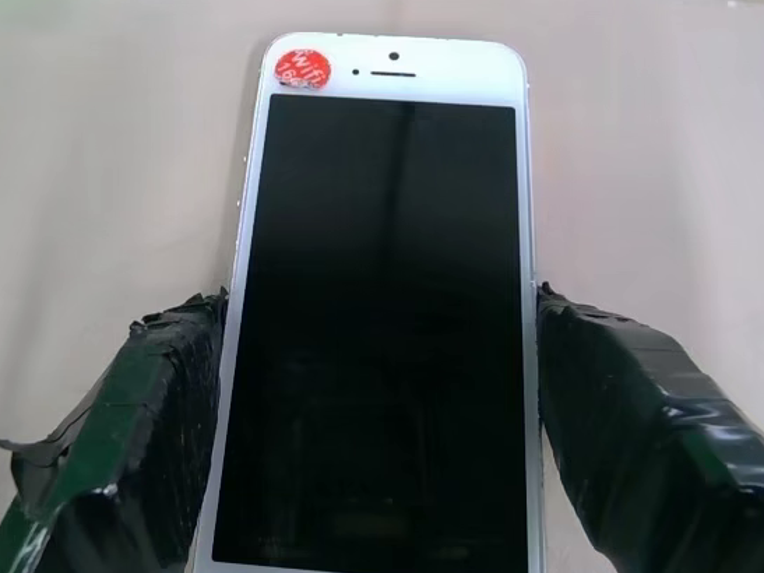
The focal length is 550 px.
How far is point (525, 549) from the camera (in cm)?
8.6
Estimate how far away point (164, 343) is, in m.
0.074
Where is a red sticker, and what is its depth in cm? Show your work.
Pixel: (299, 66)
Edges: (276, 65), (330, 71)
Span in the image = √((330 − 276)² + (71 − 65)²) = 54 px
Physical span ≈ 1.2 cm
Distance = focal length × physical span ÷ span in the image = 550 × 1.2 ÷ 54 = 12.2 cm
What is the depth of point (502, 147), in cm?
11.1
